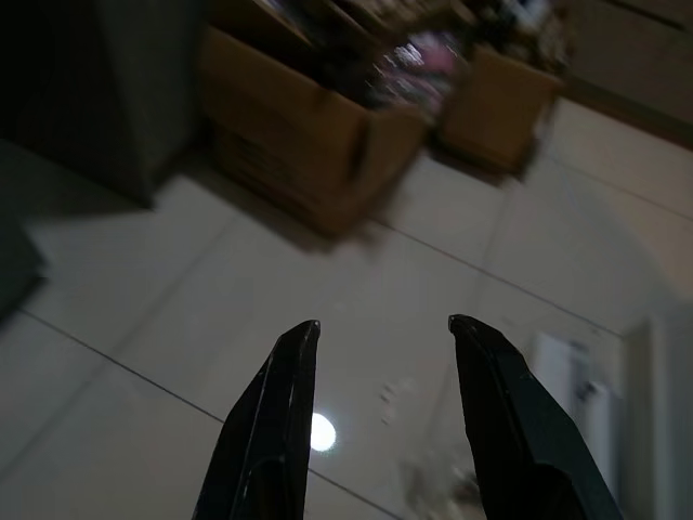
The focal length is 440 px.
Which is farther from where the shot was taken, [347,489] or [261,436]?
[347,489]

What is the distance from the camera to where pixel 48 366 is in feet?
2.489

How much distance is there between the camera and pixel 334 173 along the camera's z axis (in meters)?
0.831

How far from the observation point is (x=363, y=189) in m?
0.907

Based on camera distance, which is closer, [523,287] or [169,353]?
[169,353]

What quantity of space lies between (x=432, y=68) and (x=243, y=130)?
1.270ft

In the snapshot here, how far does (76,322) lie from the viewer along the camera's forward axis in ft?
2.633

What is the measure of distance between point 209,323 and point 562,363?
0.673 meters

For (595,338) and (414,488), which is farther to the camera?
(595,338)

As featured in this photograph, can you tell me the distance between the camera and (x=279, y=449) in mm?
69

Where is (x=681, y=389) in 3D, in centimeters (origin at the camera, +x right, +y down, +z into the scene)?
(60.3, 24.2, 78.0)

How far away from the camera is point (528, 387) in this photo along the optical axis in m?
0.077

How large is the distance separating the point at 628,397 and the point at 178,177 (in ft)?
3.529

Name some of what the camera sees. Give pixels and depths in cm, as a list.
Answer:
- cardboard boxes (315, 129): 79.6 cm

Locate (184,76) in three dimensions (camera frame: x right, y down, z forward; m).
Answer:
(-0.315, -0.349, 0.859)

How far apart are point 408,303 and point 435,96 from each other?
0.415 meters

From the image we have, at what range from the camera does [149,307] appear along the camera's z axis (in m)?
0.835

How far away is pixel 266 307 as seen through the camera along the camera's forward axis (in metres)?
0.870
